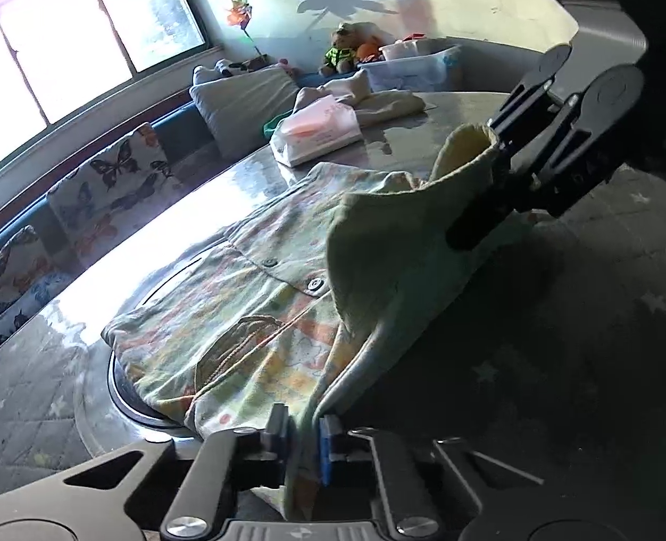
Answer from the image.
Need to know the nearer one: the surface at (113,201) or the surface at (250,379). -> The surface at (250,379).
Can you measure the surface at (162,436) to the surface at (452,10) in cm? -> 194.0 cm.
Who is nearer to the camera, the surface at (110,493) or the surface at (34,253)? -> The surface at (110,493).
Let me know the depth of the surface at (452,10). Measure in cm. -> 148.2 cm.
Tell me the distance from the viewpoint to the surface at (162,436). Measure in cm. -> 23.3 cm.
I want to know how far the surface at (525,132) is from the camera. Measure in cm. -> 21.6 cm.
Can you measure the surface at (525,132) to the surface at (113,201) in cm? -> 176.5 cm.
